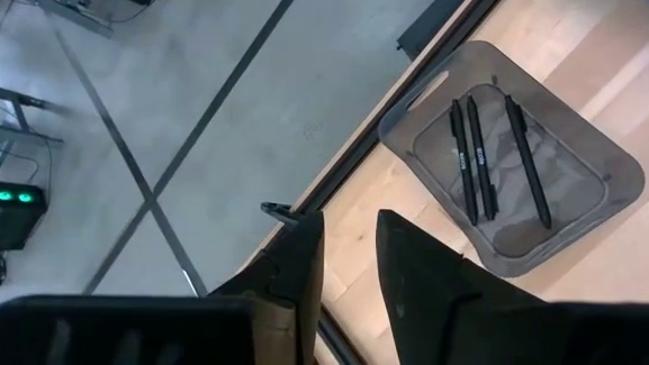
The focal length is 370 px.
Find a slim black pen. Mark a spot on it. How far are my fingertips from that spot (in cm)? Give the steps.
Where the fingertips would meet: at (349, 230), depth: about 11.0 cm
Slim black pen: at (513, 110), depth: about 39.4 cm
Forward = object depth - fingertip depth = 39.4 - 11.0 = 28.4 cm
Right of the fingertips: about 20.5 cm
Down from the fingertips: about -8.1 cm
Total distance = sqrt(forward^2 + right^2 + down^2) = sqrt(28.4^2 + 20.5^2 + (-8.1)^2) = 36.0 cm
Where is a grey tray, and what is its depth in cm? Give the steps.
Location: (591, 173)
Edge pixels: (444, 208), (567, 106)
Size in the image = sqrt((567 - 444)^2 + (208 - 106)^2) = 160 px
True size: about 15.7 cm
Distance = focal length * true size / size in the image = 370 * 15.7 / 160 = 36.3 cm
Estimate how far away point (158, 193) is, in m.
2.039
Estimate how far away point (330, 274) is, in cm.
47.6
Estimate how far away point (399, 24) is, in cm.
145.8
